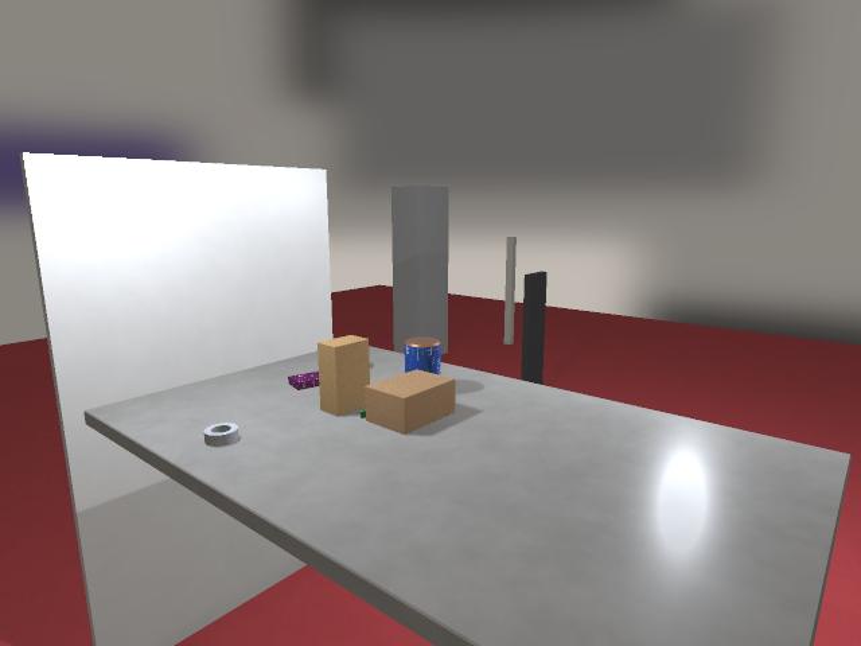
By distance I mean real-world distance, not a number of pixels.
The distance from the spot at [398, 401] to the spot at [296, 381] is 33 centimeters.
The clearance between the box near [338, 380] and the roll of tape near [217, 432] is 17 centimeters.
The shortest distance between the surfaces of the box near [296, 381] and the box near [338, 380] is 11 centimeters.
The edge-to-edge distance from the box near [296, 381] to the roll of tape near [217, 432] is 23 centimeters.
